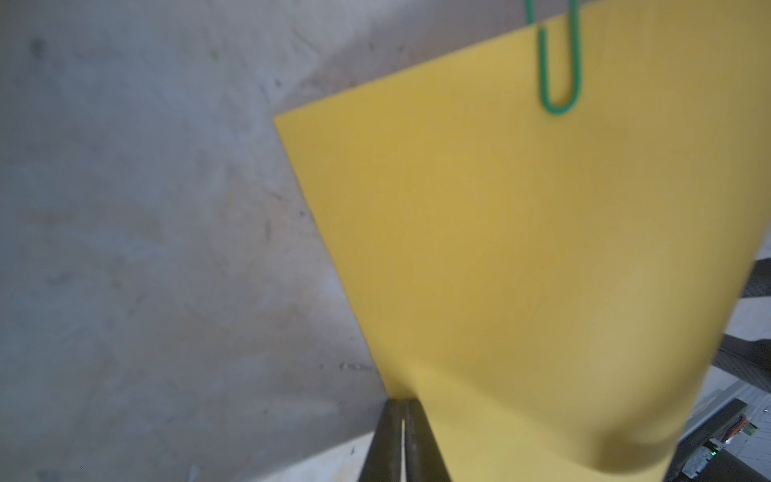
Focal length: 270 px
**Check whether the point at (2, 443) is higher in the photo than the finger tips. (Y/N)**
N.

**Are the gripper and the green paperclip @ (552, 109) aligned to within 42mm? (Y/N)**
N.

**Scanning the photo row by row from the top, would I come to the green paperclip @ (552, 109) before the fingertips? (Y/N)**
Y.

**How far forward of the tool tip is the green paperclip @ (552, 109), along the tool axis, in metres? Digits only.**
0.011

